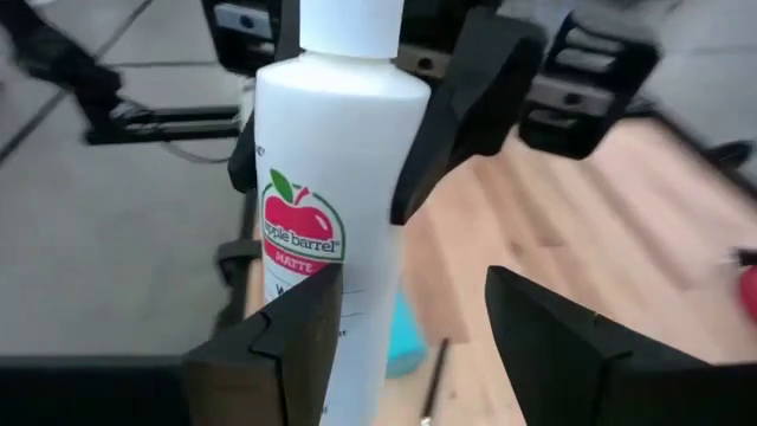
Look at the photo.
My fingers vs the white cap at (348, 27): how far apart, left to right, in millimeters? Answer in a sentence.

To line the gripper up with the white cap at (348, 27), it needs to move 18 mm left.

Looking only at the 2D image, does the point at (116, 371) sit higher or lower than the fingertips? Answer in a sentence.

The point at (116, 371) is lower in the 2D image.

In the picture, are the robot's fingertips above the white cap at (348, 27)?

No.

